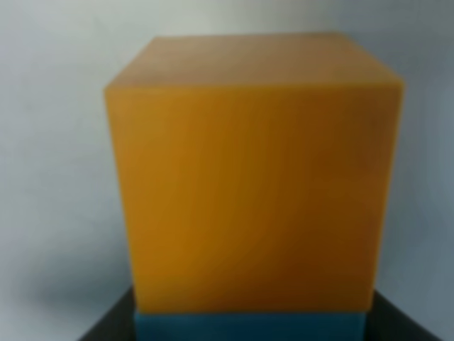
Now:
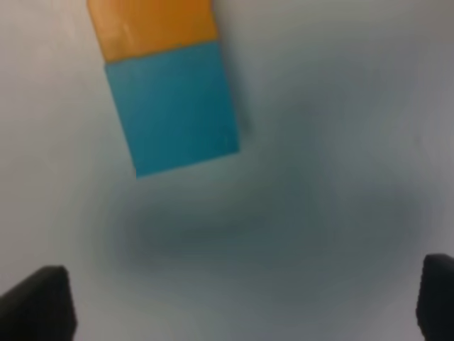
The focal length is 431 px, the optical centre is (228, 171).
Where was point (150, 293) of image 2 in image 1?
out of view
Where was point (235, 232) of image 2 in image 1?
out of view
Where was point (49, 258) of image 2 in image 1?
out of view
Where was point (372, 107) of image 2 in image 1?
out of view
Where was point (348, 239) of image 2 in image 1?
out of view
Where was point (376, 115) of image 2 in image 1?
out of view
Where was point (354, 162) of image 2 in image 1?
out of view
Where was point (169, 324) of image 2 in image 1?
out of view
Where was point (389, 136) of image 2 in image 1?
out of view
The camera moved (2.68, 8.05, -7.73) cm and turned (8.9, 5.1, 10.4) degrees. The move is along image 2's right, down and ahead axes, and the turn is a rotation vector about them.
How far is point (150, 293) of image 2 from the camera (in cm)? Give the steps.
Same point in image 1: out of view, so can't triangulate
Estimated depth ≈ 21.1 cm
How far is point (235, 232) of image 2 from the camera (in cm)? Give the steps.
Same point in image 1: out of view, so can't triangulate
Estimated depth ≈ 21.2 cm
